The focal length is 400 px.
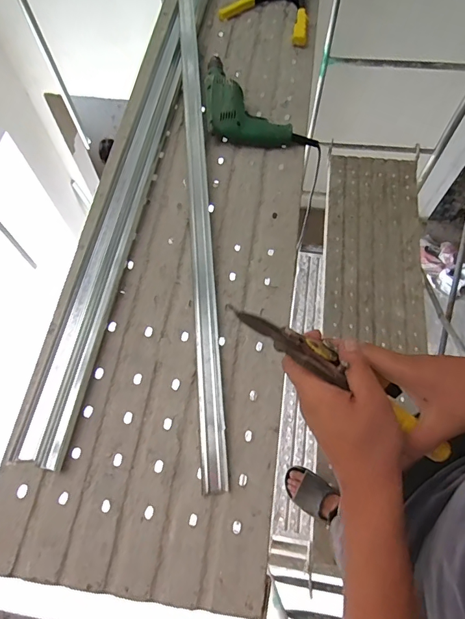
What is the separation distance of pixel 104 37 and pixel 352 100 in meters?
1.106

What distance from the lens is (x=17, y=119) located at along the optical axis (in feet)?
6.747

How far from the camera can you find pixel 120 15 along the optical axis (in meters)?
1.675

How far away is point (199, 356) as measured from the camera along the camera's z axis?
64.0 centimetres

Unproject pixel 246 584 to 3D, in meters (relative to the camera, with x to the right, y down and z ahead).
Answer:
(0.018, 0.351, 0.512)

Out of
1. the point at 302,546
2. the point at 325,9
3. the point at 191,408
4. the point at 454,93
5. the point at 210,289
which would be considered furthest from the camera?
the point at 302,546

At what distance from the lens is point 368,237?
165.1cm

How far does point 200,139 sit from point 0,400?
144.7 cm

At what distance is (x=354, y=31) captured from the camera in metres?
1.403

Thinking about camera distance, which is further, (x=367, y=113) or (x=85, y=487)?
(x=367, y=113)

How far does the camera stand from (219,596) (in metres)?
0.510

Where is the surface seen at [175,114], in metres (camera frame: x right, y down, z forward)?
(-0.122, -0.416, 0.857)

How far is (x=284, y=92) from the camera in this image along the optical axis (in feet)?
2.924

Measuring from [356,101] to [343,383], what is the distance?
1612 mm

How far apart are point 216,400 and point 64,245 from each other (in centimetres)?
226.6

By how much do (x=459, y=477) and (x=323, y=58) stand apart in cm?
149.7

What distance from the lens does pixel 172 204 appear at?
0.777 metres

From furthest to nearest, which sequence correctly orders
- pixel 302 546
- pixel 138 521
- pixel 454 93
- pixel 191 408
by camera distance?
pixel 302 546 → pixel 454 93 → pixel 191 408 → pixel 138 521

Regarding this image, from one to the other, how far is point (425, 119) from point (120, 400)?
5.404ft

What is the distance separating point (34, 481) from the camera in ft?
1.857

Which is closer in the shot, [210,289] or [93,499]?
[93,499]

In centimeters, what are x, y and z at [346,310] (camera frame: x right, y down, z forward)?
(43.8, 0.4, 154.8)

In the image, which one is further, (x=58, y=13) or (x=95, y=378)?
(x=58, y=13)
